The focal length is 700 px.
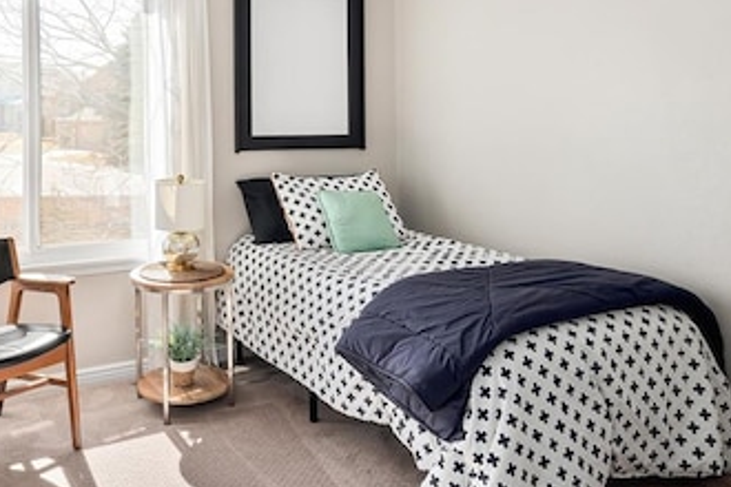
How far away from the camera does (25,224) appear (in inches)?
129

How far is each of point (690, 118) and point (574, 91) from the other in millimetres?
569

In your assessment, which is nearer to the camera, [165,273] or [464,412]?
[464,412]

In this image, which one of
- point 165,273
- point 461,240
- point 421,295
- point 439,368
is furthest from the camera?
point 461,240

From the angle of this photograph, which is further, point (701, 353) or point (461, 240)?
point (461, 240)

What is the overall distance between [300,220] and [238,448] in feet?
4.01

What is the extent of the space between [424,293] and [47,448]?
5.32ft

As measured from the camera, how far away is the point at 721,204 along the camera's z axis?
2877mm

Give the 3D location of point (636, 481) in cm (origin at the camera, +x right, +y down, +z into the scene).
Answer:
(96, 85, 280)

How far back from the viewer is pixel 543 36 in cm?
348

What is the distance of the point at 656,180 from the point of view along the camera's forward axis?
309 cm

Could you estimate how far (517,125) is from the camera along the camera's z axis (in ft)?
12.1

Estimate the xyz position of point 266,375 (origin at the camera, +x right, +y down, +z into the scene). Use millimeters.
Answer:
(-534, 689, 3750)

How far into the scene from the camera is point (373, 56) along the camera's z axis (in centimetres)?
430

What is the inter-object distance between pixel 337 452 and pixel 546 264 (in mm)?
1154

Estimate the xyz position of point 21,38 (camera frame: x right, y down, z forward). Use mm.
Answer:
(-1660, -986, 3137)

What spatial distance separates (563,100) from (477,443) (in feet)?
6.06

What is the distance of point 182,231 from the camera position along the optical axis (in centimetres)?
310

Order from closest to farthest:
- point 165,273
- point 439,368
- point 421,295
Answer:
point 439,368, point 421,295, point 165,273

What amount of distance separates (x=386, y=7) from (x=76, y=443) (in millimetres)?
3051

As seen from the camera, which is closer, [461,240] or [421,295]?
[421,295]

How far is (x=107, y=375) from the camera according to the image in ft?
11.5

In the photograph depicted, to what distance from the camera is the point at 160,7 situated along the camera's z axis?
336 centimetres
